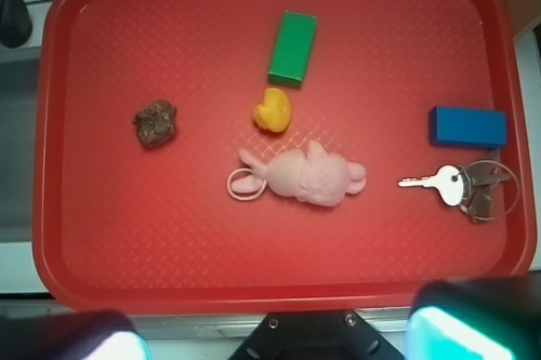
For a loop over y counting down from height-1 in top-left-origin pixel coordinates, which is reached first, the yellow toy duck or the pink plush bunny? the pink plush bunny
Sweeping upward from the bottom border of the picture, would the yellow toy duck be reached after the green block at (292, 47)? no
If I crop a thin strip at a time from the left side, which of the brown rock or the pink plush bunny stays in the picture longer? the pink plush bunny
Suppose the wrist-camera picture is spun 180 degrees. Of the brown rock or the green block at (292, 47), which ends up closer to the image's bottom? the green block
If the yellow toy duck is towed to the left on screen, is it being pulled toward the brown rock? yes
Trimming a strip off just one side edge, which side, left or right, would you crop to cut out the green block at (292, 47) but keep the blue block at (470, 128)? left
